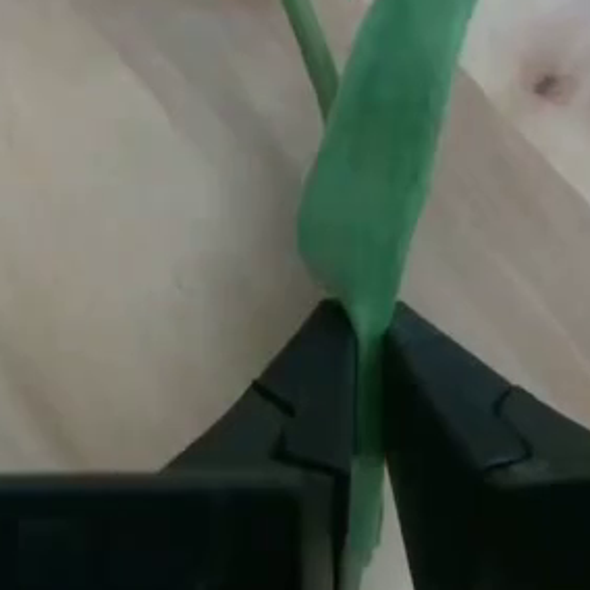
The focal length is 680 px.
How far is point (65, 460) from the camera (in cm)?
11.3
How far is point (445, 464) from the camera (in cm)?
6.9
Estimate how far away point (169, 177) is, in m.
0.12
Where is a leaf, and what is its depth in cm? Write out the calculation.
Location: (366, 188)
Endpoints: (303, 192), (418, 214)
Size in pixels = √((418 − 303)² + (214 − 192)²) = 117 px
Physical size ≈ 1.8 cm
Distance from the camera = focal length × physical size ÷ size in pixels = 680 × 1.8 ÷ 117 = 10.5 cm
